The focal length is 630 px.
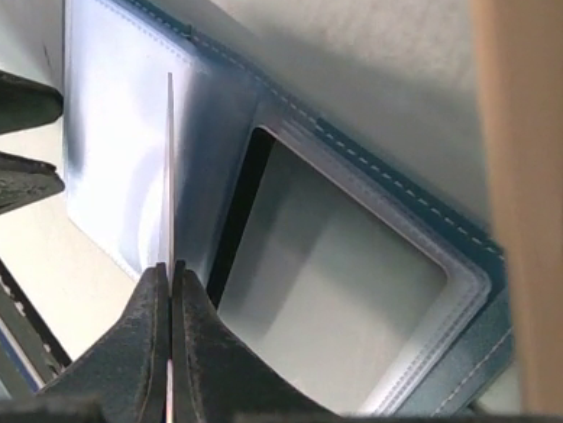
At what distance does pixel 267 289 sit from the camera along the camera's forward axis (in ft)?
0.585

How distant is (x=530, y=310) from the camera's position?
0.076m

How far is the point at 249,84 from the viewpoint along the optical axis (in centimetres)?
14.7

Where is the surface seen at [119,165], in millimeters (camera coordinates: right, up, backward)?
(-51, 14, -192)

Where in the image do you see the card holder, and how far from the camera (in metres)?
(340, 251), 0.153 metres

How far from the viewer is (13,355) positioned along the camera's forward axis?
38.9 centimetres

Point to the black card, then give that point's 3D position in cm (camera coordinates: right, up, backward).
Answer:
(170, 171), at (-3.1, 1.1, -17.0)

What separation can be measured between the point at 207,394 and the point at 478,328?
7.6 cm

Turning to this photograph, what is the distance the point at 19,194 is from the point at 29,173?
1.3 centimetres

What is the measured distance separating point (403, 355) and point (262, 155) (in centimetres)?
5.8

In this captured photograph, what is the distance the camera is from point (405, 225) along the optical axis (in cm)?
13.3

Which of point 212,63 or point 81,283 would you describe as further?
point 81,283

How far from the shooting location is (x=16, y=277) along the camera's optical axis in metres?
0.337

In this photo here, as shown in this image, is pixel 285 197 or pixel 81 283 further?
pixel 81 283

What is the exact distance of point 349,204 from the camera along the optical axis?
0.145m

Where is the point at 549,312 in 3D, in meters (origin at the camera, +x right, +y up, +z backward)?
(0.031, -0.012, -0.079)

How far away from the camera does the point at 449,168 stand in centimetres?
12.6

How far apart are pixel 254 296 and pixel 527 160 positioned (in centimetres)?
12.1

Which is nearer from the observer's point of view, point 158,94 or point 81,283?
point 158,94
